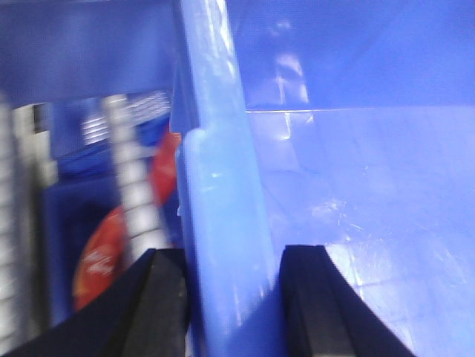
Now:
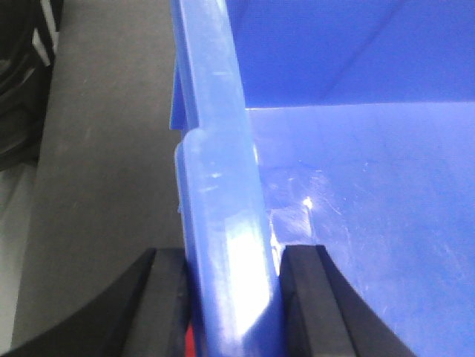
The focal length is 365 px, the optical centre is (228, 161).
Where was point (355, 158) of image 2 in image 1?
[356, 160]
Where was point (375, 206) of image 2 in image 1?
[376, 207]
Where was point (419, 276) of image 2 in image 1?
[419, 277]
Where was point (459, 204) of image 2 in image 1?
[459, 206]
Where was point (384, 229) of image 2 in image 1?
[384, 230]
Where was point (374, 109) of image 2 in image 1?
[374, 111]
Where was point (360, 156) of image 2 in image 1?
[360, 158]
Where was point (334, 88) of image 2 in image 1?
[334, 90]
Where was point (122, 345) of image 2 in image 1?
on the gripper
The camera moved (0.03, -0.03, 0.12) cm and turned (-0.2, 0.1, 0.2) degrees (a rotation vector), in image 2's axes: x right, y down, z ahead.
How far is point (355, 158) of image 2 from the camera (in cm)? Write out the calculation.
Match in image 1: (356, 160)
Lens distortion: small
Corrected for the turn = (356, 160) rotated by (0.2, -0.1, -0.2) degrees = (355, 158)
Shift in x = 355 − 355 = 0 px, too small to triangulate
Depth ≈ 32.2 cm
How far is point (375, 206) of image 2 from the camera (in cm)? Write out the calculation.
Match in image 1: (376, 207)
Lens distortion: small
Corrected for the turn = (376, 207) rotated by (0.2, -0.1, -0.2) degrees = (375, 205)
Shift in y = 205 − 206 = -1 px, too small to triangulate
Depth ≈ 30.1 cm
